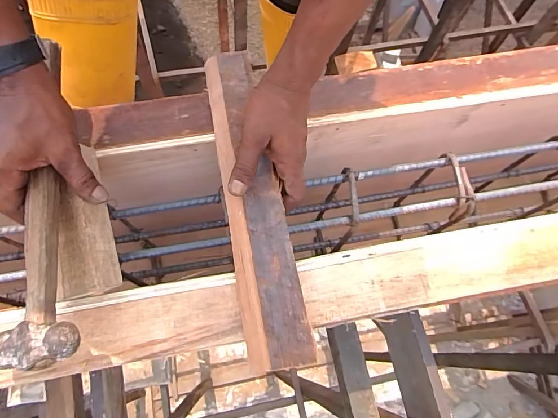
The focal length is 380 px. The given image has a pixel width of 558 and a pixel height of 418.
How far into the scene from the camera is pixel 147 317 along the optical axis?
14.33 inches

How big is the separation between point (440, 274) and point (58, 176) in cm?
38.7

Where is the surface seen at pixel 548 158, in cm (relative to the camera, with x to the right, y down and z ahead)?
(41.1, -7.7, 61.2)

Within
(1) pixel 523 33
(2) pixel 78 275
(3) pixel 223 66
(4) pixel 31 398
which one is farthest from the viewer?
(1) pixel 523 33

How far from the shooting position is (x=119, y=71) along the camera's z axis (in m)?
0.578

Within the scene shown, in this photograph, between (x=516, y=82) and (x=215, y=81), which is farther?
(x=516, y=82)

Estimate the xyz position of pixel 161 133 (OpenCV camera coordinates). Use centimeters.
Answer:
(-13.6, -8.7, 42.6)

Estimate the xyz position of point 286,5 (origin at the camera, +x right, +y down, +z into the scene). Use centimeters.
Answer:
(1.1, -31.5, 58.8)

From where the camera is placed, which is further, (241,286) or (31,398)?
(31,398)

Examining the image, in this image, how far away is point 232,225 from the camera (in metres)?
0.393

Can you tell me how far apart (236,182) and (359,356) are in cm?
51.4

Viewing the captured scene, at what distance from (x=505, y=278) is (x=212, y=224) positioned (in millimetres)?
378

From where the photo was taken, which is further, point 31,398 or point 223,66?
point 31,398

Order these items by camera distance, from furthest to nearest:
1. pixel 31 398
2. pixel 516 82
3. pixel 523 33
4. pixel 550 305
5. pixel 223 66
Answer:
pixel 523 33
pixel 550 305
pixel 31 398
pixel 516 82
pixel 223 66

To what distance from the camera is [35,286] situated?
0.291m

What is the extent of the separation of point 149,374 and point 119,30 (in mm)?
1388

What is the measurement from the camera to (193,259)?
0.680 m

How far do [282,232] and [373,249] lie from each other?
0.344 ft

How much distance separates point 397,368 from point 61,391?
2.114 ft

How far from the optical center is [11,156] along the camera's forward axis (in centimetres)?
29.5

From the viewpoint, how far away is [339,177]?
0.488 m

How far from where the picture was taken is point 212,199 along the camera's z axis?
0.464 meters

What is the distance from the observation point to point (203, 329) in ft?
1.199
